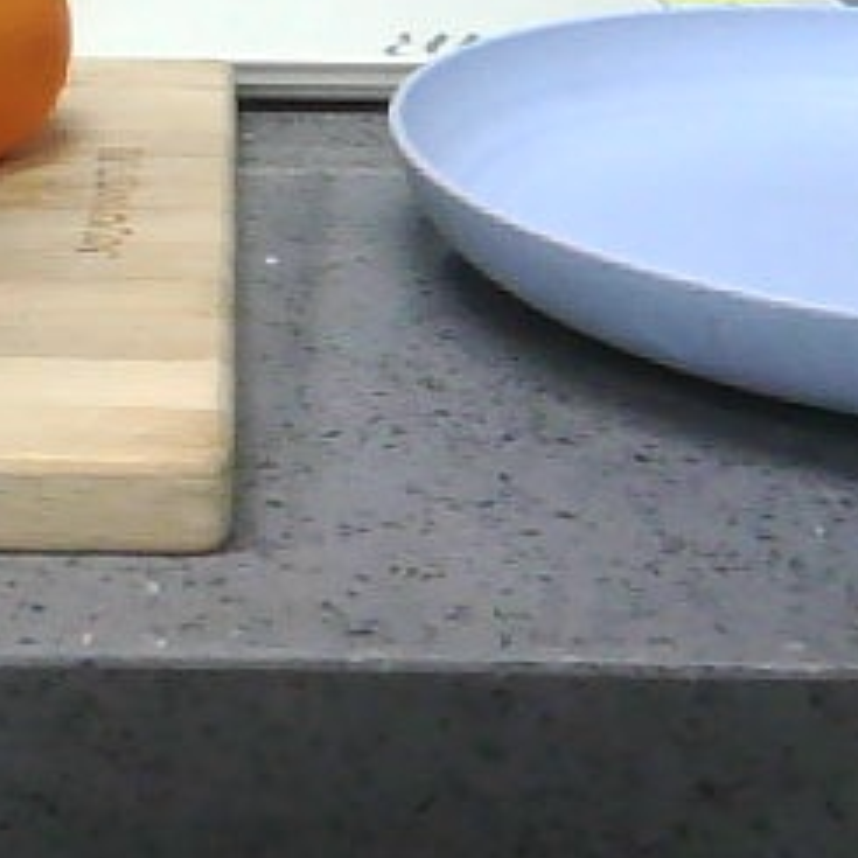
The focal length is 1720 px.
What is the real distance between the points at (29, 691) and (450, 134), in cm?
21.2
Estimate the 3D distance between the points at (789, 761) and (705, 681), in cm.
1.9
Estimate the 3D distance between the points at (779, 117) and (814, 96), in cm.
1.4
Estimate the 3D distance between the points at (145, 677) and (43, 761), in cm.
2.1
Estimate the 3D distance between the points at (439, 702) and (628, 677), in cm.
2.7
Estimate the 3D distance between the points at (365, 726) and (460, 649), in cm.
1.8
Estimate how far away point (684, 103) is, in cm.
45.5
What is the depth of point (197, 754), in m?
0.250
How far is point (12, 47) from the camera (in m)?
0.369
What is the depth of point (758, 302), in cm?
27.8
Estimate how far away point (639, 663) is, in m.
0.243
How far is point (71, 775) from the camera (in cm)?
25.2
